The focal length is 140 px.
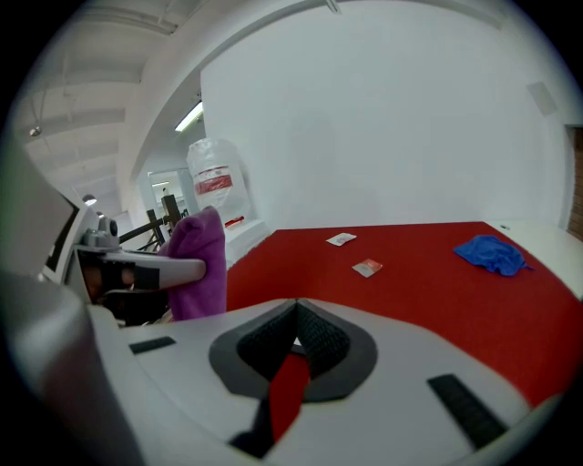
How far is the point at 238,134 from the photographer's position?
0.693 metres

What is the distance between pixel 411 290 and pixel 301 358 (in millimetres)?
277

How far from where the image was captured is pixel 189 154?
0.524 m

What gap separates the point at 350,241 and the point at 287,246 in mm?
269

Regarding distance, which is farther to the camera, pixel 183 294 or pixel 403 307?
pixel 403 307

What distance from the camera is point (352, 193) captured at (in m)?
0.601

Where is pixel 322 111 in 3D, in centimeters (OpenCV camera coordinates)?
(13.2, -54.8, 50.2)

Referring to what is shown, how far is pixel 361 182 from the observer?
56.7 cm

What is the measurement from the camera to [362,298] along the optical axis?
0.908ft

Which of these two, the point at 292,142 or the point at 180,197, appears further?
the point at 180,197

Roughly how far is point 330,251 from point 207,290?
0.429 m

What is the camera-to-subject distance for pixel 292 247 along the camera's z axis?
589mm

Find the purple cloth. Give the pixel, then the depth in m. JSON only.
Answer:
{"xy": [211, 278], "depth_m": 0.137}

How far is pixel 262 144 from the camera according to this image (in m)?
0.667

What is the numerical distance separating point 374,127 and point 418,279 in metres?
0.595

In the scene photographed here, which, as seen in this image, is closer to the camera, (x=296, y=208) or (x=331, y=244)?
(x=331, y=244)

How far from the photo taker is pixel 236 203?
0.648 m

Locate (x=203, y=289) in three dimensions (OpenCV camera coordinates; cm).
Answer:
(-9.9, 6.4, 12.9)
